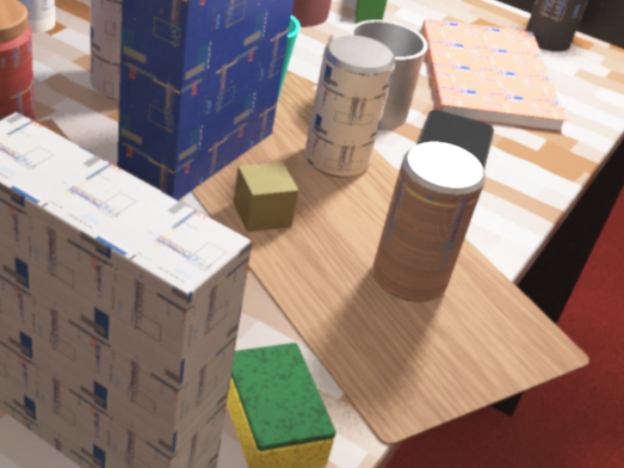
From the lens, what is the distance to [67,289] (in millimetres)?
507

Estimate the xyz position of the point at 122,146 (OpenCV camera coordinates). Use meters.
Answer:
(-0.172, -0.080, 0.828)

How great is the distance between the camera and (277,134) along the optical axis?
94.4cm

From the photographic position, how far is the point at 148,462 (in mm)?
551

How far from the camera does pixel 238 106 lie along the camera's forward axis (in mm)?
851

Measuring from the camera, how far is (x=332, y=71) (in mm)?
836

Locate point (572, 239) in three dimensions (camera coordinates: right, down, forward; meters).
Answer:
(0.385, 0.008, 1.400)

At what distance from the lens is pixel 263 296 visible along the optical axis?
75.9 cm

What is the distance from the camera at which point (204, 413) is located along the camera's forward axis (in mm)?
549

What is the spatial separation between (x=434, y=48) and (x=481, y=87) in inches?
3.58

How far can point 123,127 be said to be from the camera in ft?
2.672

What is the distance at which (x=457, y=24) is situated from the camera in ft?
3.837

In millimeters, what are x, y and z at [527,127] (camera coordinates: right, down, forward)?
(236, -117, 1034)
